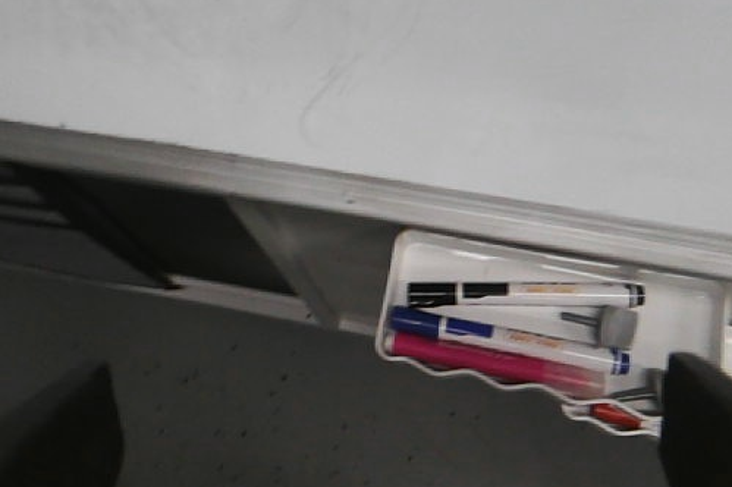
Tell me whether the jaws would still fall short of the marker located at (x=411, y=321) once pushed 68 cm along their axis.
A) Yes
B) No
B) No
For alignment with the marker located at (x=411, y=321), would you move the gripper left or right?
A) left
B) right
B) right
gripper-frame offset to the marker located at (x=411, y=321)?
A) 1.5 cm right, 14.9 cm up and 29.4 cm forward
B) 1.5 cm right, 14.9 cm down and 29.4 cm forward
B) 1.5 cm right, 14.9 cm down and 29.4 cm forward
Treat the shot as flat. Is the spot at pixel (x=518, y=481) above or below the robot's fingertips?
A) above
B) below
B) below
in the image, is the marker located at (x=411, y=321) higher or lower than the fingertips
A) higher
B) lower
A) higher
